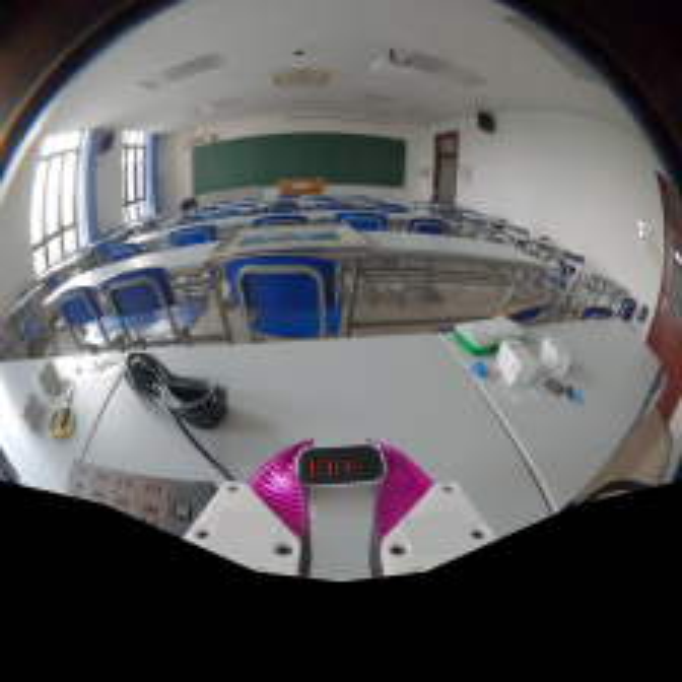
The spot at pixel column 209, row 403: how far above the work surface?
4.0cm.
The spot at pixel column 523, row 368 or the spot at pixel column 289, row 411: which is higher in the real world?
The spot at pixel column 523, row 368.
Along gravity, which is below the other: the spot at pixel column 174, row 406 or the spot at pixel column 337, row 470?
The spot at pixel column 174, row 406.
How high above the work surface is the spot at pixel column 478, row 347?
1.6cm.
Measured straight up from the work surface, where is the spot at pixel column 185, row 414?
3.2cm.
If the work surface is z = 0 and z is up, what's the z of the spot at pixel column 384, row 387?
0.0cm.
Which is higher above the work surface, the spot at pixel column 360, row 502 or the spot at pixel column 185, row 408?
The spot at pixel column 360, row 502.
